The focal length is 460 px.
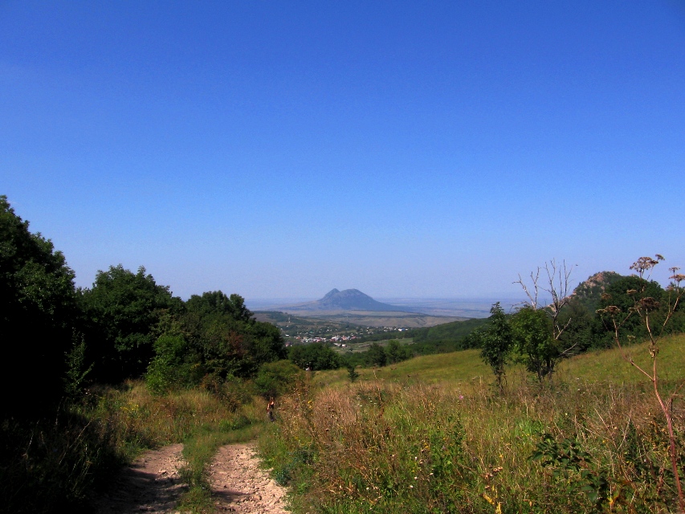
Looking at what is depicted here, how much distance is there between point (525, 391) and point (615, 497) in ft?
16.8

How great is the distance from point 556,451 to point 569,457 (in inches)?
4.4

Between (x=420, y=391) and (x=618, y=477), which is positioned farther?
(x=420, y=391)

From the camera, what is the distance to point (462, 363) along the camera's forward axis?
46531mm

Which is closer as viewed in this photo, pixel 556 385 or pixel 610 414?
pixel 610 414

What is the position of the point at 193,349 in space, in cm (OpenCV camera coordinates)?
(-960, 600, 3005)

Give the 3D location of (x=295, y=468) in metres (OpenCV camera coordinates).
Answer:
(-0.76, 3.37, 7.41)

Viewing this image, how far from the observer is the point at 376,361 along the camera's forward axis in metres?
65.2

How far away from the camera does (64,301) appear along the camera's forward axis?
22828 mm

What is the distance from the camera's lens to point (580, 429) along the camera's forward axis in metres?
4.78

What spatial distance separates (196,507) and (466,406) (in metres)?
4.04

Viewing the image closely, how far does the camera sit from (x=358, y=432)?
630 cm

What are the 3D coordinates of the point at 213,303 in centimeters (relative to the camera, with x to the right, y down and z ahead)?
(-1680, 600, 6038)

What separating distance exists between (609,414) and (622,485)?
1.81 metres

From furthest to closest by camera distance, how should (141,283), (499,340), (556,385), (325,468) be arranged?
(141,283), (499,340), (556,385), (325,468)

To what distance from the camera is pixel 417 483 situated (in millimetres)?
4660

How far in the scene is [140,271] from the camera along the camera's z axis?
38688mm

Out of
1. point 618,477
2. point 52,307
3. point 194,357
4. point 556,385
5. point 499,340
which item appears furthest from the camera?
point 194,357

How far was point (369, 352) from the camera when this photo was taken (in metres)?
73.6

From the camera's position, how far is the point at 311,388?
13836 millimetres

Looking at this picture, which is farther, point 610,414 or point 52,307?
point 52,307

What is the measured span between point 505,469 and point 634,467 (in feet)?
3.52

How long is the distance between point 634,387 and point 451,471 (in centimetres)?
500
